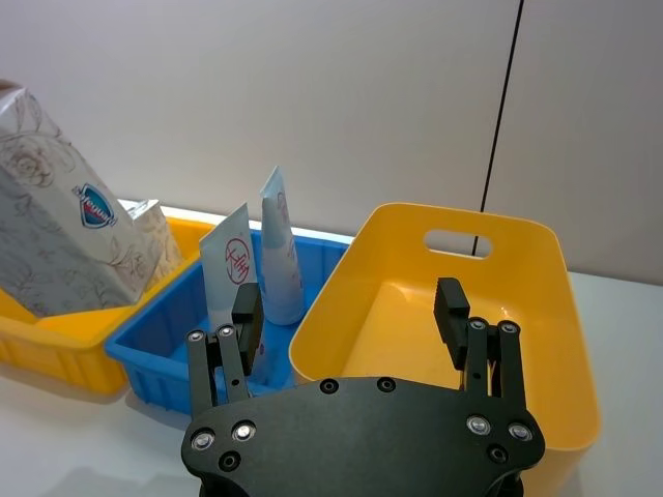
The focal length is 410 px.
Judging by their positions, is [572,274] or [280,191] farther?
[572,274]

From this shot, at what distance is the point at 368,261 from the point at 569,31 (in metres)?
0.355

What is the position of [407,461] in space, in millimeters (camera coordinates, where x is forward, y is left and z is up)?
(92, -17, -49)

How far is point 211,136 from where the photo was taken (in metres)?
0.676

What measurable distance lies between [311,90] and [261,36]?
0.101 metres

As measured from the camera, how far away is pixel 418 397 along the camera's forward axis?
10.8 cm

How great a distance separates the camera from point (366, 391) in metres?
0.110

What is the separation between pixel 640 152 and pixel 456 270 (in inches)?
10.96

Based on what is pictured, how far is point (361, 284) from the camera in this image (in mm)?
443

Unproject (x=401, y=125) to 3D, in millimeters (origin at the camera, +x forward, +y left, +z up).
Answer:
(577, -97, 172)

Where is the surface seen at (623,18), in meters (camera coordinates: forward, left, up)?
(0.447, -0.321, 0.254)

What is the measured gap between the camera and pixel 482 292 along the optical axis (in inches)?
18.88

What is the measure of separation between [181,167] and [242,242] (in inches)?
17.86

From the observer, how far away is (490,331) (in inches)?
6.05

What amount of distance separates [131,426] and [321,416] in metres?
0.336

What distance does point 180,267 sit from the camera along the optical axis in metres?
0.459

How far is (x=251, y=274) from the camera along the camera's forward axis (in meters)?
0.355

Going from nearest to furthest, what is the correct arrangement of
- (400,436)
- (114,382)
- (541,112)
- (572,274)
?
1. (400,436)
2. (114,382)
3. (541,112)
4. (572,274)

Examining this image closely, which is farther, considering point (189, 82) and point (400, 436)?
point (189, 82)

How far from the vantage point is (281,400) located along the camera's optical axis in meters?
0.111

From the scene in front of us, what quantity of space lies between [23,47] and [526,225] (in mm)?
852

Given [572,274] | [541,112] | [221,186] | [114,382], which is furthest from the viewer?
[221,186]

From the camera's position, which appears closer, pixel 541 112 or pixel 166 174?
pixel 541 112
